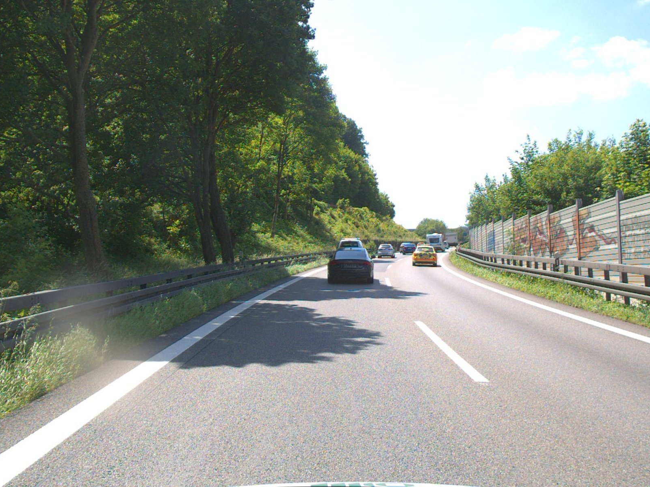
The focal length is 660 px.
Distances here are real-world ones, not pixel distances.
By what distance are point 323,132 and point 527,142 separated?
911 inches

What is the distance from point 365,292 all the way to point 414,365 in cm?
1280

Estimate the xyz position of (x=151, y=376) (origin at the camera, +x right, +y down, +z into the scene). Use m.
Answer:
(-1.99, 1.45, 7.52)

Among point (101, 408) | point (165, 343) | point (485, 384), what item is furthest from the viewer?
point (165, 343)

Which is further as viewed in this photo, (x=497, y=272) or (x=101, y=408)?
(x=497, y=272)

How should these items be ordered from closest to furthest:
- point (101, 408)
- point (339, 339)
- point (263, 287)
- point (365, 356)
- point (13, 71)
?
point (101, 408) → point (365, 356) → point (339, 339) → point (13, 71) → point (263, 287)

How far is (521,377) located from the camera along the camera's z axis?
314 inches

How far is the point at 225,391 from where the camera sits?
271 inches

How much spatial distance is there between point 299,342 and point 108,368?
332cm

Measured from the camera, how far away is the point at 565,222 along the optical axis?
26.5 meters

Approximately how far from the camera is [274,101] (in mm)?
29500

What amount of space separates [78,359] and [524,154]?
37.6m

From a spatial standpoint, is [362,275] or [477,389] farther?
[362,275]

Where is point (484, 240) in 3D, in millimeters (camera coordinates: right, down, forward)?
(12266, -210, 50323)

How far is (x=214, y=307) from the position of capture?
15731 mm

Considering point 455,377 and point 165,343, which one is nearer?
point 455,377

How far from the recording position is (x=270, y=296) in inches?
782

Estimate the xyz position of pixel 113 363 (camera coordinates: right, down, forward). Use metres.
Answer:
(-2.69, 1.46, 8.40)

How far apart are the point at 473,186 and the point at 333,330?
5649 centimetres

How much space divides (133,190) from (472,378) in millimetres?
24865

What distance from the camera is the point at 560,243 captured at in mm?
27314

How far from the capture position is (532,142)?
41317 mm

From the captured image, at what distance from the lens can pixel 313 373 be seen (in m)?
7.86
